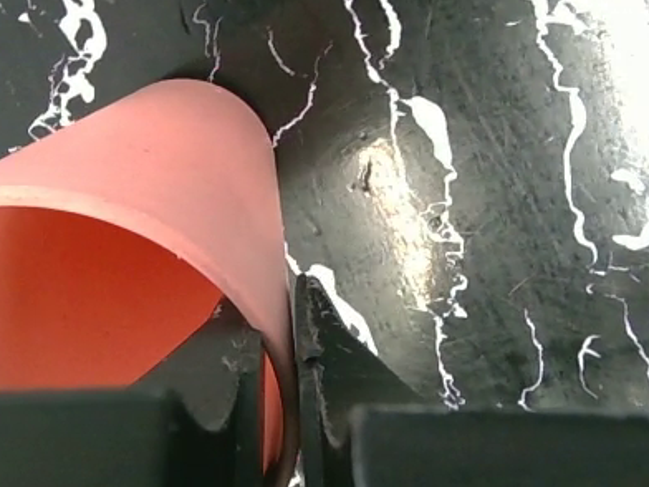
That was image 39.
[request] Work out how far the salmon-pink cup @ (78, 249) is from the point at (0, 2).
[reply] Around 0.108 meters, point to point.
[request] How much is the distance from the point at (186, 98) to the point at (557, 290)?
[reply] About 0.142 meters, straight-line.
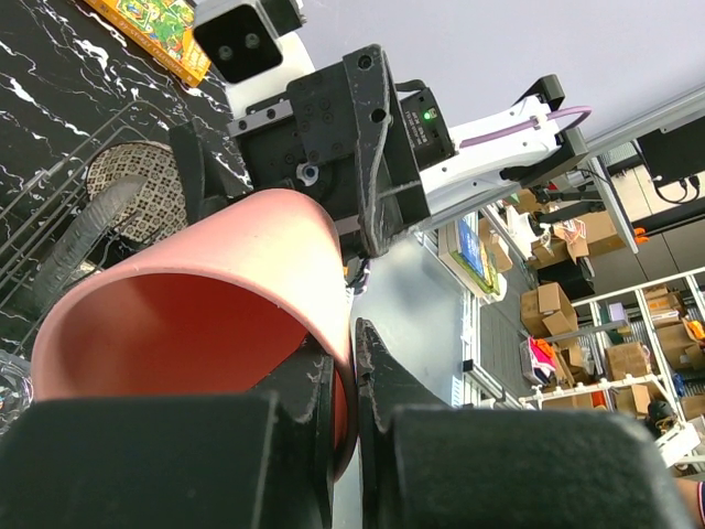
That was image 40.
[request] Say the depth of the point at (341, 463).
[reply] 0.108 meters from the camera.
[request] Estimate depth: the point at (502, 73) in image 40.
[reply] 0.798 meters from the camera.
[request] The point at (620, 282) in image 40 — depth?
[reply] Looks like 3.935 meters.
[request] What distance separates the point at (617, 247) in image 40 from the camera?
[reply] It's 4.056 meters away.
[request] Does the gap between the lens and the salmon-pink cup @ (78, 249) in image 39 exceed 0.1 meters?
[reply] yes
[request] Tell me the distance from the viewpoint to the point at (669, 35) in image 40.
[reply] I'd say 0.720 meters.
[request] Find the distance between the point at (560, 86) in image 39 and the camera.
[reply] It's about 0.199 meters away.
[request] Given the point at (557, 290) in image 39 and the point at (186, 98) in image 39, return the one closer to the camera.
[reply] The closer one is the point at (186, 98) in image 39.
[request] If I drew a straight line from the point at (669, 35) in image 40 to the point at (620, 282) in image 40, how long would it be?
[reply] My estimate is 3.787 meters.
